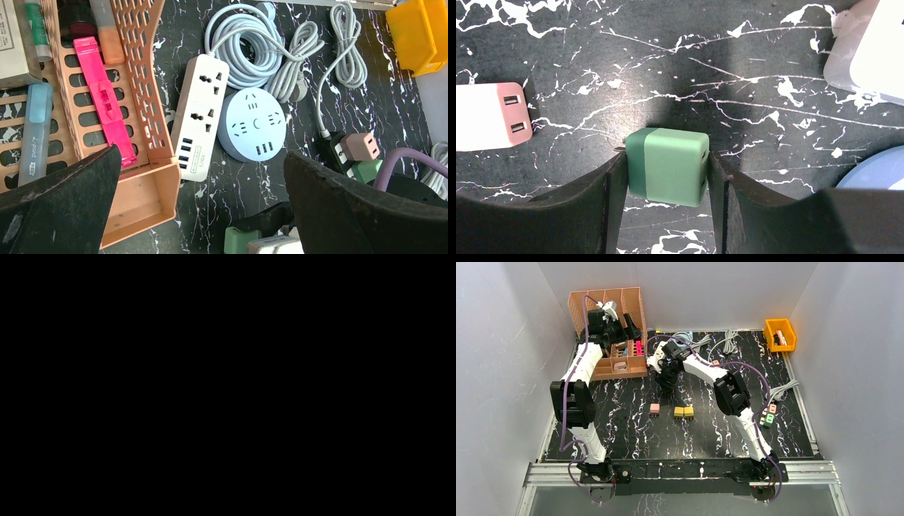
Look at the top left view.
Prompt: For this image, determine the depth of the white power strip at (200, 116). I need it in centimetres.
Response: 34.8

Prompt: For this image, determine the depth of the round blue socket at (253, 124). I need it in centimetres.
Response: 40.0

Prompt: For this image, determine the depth of pixel (244, 58). I need it in centimetres.
Response: 39.1

